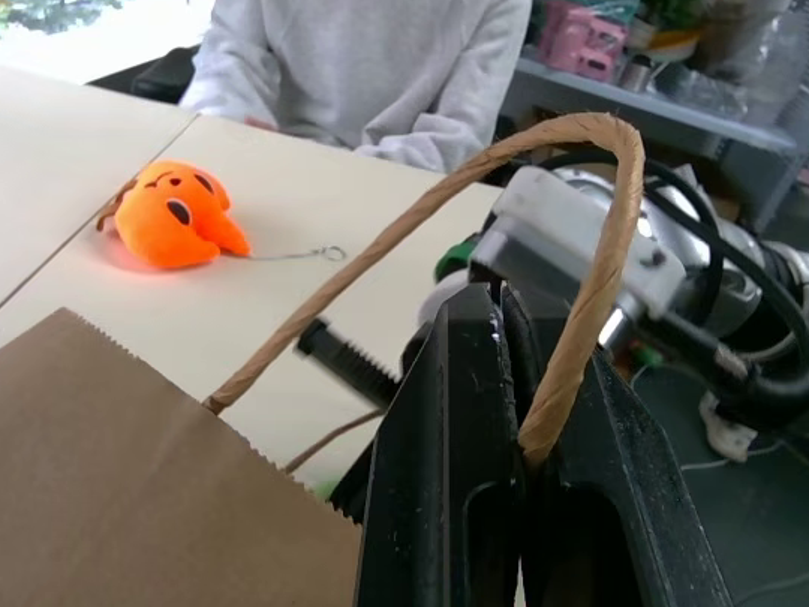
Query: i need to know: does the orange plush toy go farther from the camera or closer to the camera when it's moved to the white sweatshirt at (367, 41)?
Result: farther
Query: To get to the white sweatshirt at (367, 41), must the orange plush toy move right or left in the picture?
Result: right
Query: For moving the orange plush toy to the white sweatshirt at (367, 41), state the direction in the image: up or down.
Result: up
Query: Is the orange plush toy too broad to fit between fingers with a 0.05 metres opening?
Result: Yes
